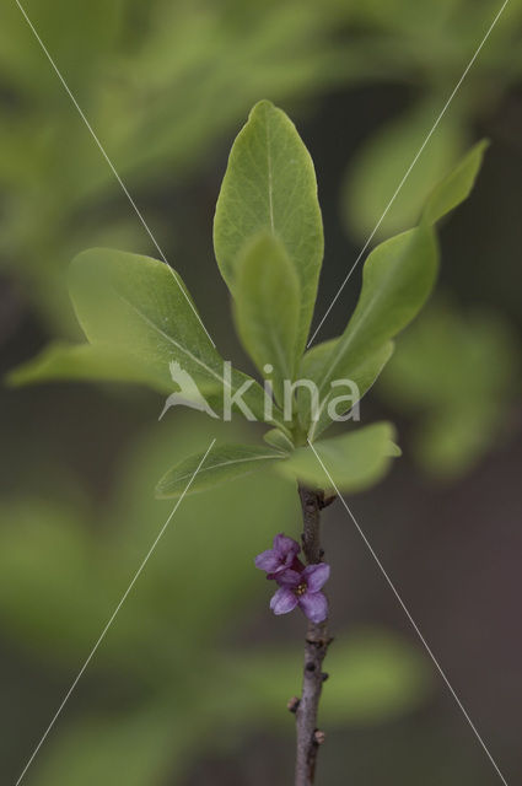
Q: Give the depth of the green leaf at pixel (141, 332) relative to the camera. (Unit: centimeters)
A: 23.9 cm
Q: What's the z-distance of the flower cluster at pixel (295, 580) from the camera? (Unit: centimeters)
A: 23.9 cm
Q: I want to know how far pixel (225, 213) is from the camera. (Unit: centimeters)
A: 24.3 cm
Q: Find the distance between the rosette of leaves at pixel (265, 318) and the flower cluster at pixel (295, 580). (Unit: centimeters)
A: 4.9 cm
